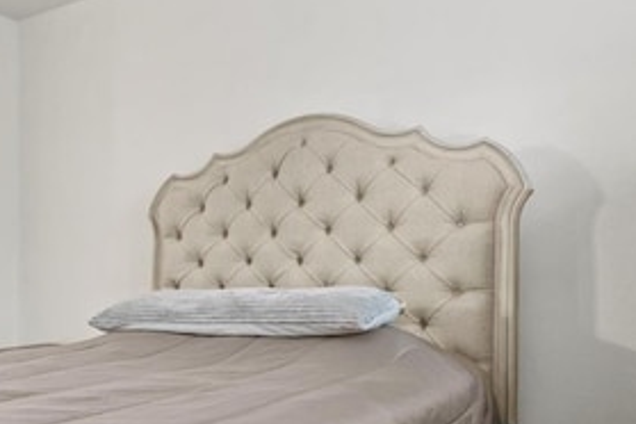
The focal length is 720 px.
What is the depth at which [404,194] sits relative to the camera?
8.84ft

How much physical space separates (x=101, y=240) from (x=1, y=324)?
81 centimetres

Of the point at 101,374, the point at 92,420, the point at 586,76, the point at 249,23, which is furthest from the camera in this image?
the point at 249,23

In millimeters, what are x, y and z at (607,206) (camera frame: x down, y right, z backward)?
(-3, 875, -2548)

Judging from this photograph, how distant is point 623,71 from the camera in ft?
8.45

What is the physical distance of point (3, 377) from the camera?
63.7 inches

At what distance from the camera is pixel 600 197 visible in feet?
8.40

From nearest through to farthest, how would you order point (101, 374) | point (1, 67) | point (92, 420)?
1. point (92, 420)
2. point (101, 374)
3. point (1, 67)

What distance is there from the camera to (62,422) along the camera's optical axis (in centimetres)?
115

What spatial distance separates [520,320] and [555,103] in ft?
2.36

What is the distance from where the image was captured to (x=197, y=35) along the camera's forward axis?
3.42 m

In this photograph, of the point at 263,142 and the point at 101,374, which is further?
the point at 263,142

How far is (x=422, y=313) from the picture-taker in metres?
2.59

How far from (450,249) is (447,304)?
18cm

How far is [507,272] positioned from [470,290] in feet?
0.42

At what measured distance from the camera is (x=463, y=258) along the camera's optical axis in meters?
2.55

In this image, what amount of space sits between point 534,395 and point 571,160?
78cm

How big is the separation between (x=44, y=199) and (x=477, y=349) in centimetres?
246

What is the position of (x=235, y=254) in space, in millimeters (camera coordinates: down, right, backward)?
(174, -343, -2985)

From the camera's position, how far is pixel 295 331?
2286 mm

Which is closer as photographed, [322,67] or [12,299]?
[322,67]

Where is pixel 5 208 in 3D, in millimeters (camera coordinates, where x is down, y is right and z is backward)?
(-33, -1745, -3839)

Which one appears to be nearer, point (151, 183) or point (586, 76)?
point (586, 76)
